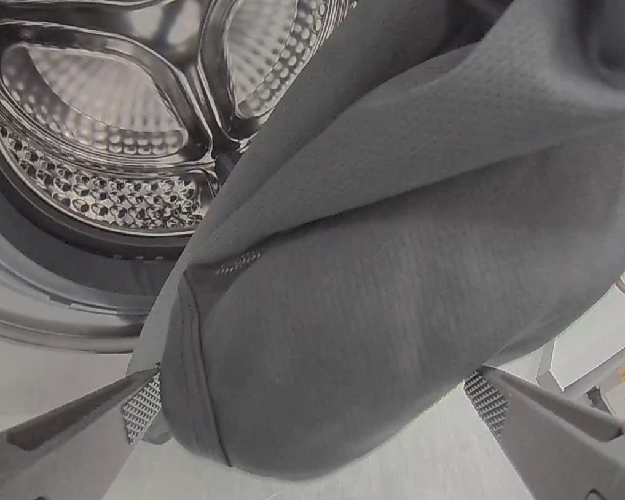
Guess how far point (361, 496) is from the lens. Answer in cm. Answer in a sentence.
Along the camera's viewing axis, point (361, 496) is 59.1 cm out.

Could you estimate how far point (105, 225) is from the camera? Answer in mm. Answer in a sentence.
In camera coordinates, point (105, 225) has a depth of 269 mm.

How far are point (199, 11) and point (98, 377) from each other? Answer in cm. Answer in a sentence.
Between point (199, 11) and point (98, 377), the distance is 45.1 cm.

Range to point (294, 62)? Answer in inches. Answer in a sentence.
The depth of point (294, 62) is 16.5 in.

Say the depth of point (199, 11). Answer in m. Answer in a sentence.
The distance between the lens and point (199, 11) is 0.314 m.

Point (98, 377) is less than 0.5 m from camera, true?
yes

